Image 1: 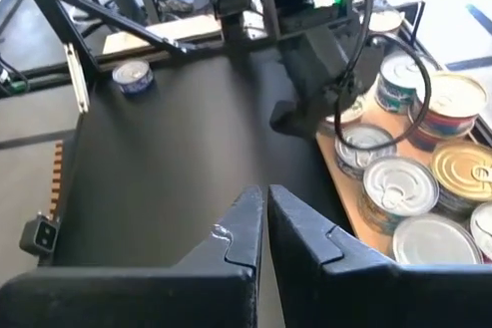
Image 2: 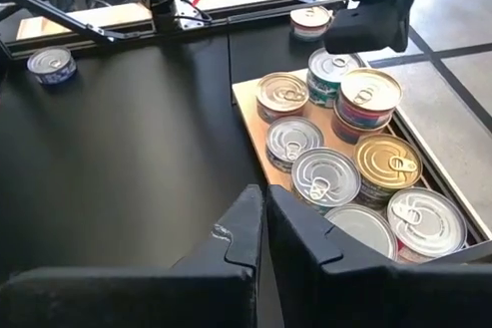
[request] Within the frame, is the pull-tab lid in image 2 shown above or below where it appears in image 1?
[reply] above
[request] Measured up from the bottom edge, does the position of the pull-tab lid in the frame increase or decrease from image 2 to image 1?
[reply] decrease
